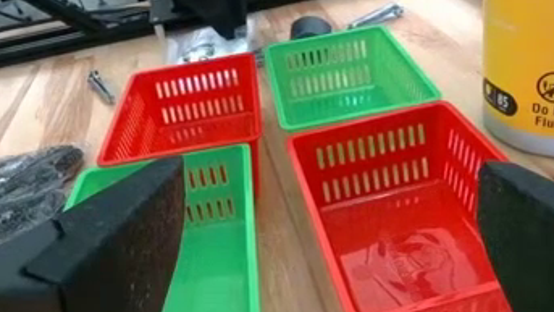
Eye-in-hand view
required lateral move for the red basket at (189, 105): left
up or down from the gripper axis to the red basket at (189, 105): down
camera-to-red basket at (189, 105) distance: 489 mm
